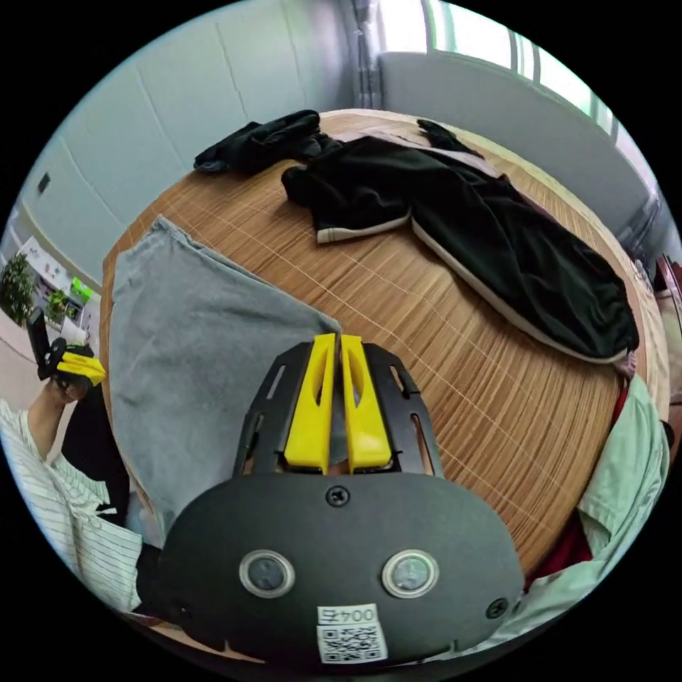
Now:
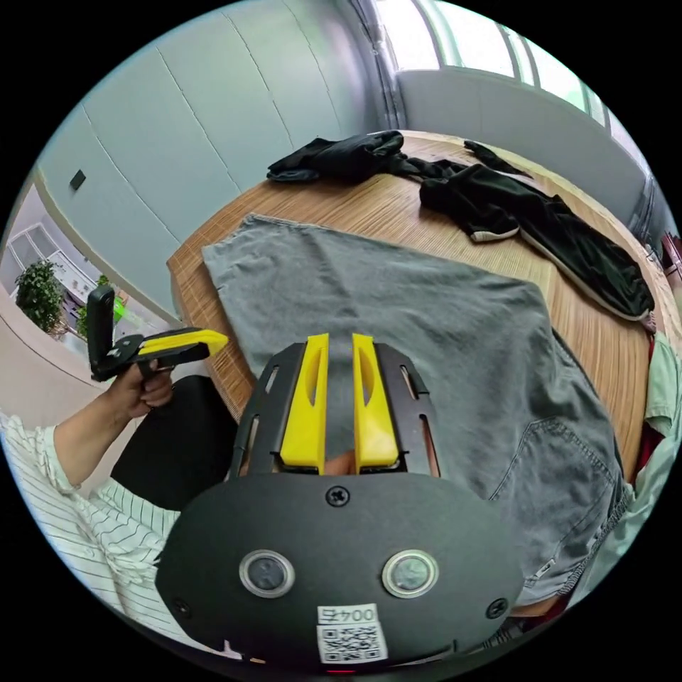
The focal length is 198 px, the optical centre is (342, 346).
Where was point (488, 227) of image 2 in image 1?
[342, 222]
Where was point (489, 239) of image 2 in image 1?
[341, 239]
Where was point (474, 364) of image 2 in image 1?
[228, 413]
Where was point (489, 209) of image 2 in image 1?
[357, 195]
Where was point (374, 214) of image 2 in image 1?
[236, 215]
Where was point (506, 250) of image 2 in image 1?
[367, 250]
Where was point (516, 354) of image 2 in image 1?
hidden
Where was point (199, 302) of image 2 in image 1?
[107, 310]
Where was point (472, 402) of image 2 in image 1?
[218, 451]
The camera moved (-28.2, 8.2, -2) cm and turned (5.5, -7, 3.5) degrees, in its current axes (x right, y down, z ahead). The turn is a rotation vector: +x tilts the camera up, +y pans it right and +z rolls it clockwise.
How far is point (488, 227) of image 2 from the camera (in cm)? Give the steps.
Same point in image 1: (342, 222)
Lens distortion: too large to triangulate
Depth ≈ 31.1 cm
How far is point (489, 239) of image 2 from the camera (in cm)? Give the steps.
Same point in image 1: (341, 239)
Lens distortion: too large to triangulate
Depth ≈ 31.1 cm
